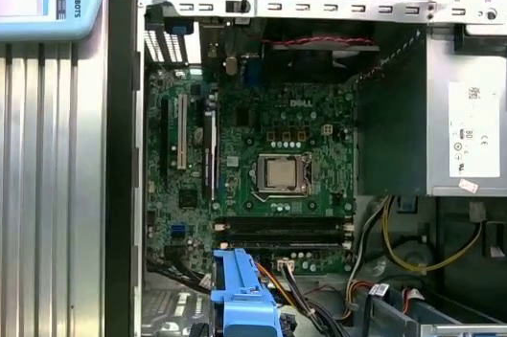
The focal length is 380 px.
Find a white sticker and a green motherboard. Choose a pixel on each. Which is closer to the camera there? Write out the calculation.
White sticker: pixel (473, 102), depth ~ 31.0 cm
Green motherboard: pixel (245, 160), depth ~ 44.7 cm
Depths: 31.0 < 44.7
Answer: white sticker
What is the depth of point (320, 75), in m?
0.38
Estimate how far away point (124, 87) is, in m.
0.29
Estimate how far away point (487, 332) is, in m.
0.30
